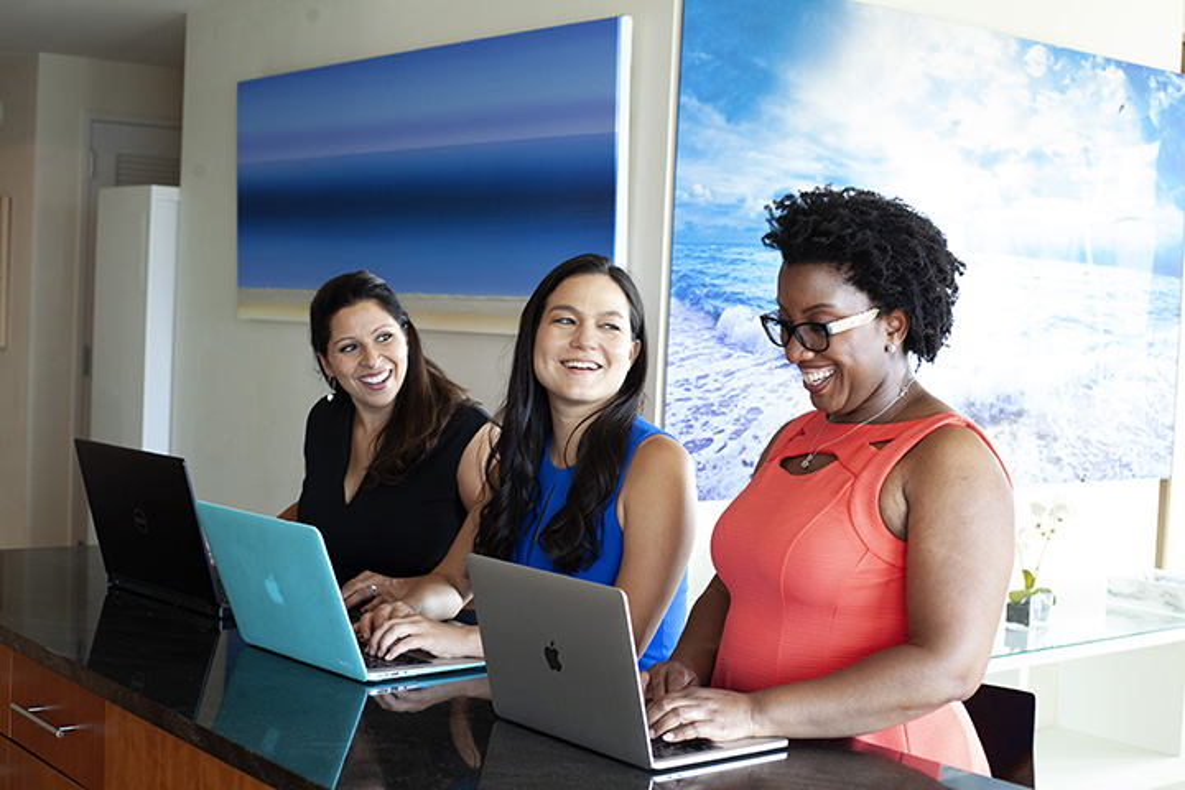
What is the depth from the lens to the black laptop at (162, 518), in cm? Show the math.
Edge pixels: (76, 439), (227, 617)
Actual span across the line of sight ≈ 43.0 cm
Apparent span = √((227 − 76)² + (617 − 439)²) = 233 px
Focal length ≈ 1310 px
Distance = focal length × actual span / apparent span = 1310 × 43.0 / 233 = 241.8 cm
